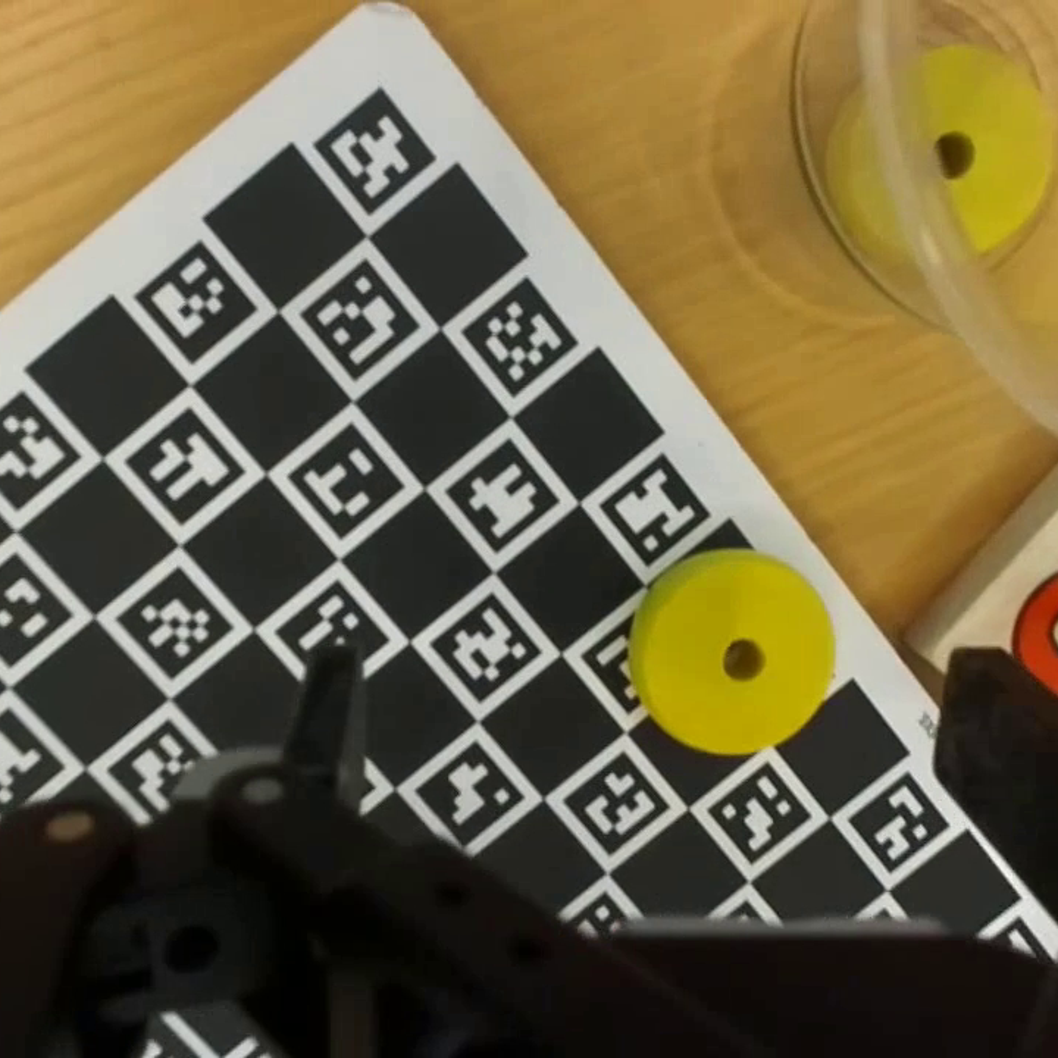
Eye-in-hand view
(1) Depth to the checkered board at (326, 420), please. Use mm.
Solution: 190 mm
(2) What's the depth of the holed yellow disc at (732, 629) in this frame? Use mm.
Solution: 191 mm
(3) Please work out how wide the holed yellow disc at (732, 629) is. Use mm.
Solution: 37 mm
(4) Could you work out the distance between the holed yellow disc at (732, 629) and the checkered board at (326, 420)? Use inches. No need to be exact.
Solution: 3 in
